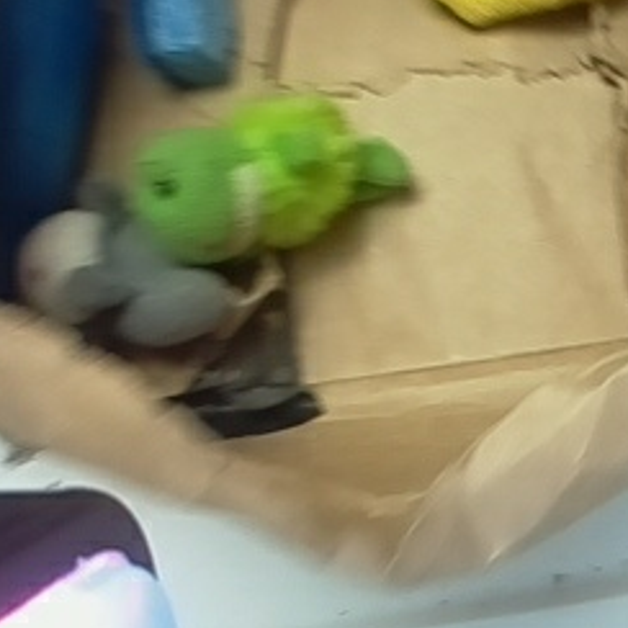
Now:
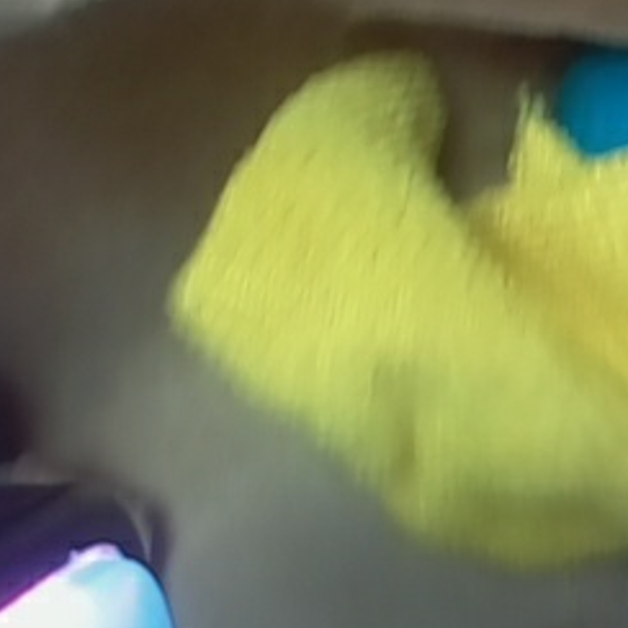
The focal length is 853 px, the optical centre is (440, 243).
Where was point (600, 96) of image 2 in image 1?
out of view
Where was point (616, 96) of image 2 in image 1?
out of view
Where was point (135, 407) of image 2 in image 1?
out of view
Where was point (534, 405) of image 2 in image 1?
out of view
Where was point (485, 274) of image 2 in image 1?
out of view
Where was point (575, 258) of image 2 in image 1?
out of view
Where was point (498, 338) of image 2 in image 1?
out of view
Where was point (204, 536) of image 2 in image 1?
out of view
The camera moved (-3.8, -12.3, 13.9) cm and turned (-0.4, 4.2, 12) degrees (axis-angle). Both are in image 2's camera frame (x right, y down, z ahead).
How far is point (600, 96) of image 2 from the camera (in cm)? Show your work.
Same point in image 1: out of view, so can't triangulate
Depth ≈ 11.9 cm
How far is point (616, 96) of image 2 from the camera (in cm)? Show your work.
Same point in image 1: out of view, so can't triangulate
Depth ≈ 11.8 cm
